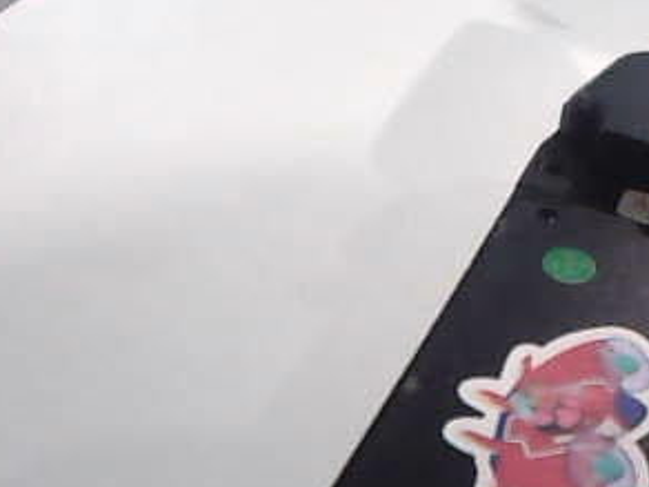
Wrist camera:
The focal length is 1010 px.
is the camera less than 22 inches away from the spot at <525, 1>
Yes.
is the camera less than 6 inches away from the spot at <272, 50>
No.
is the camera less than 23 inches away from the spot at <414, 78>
Yes.
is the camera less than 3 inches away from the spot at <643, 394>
No.
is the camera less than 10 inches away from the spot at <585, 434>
Yes.
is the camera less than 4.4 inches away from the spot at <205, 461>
No.
